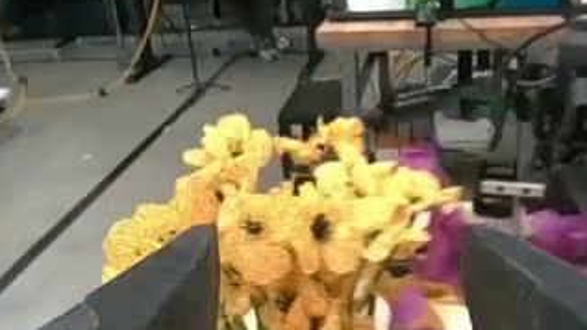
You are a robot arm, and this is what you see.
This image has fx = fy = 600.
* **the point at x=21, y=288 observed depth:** 2244 mm
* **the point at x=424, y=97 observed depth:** 2664 mm
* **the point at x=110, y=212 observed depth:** 2728 mm
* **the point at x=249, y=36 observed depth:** 4558 mm
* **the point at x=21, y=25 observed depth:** 5010 mm
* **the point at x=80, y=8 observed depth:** 4895 mm
